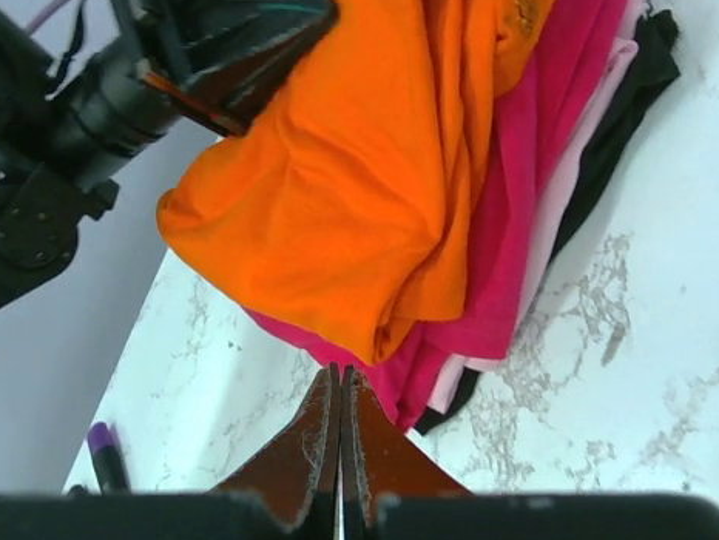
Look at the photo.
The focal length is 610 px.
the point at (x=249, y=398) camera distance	0.431 m.
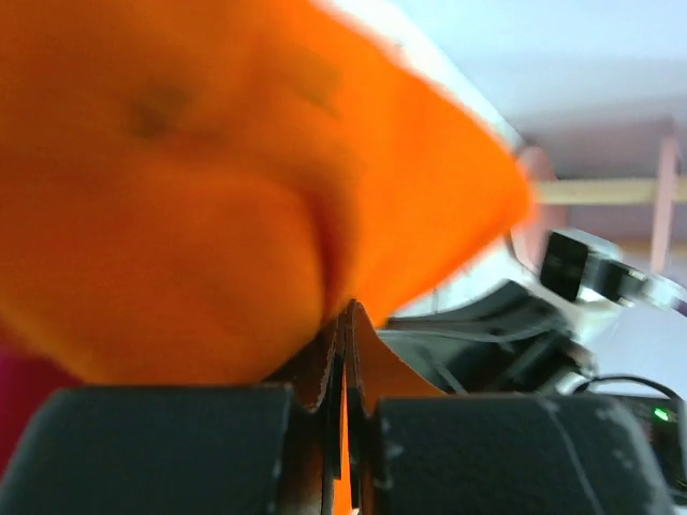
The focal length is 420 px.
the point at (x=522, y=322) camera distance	0.248 m.
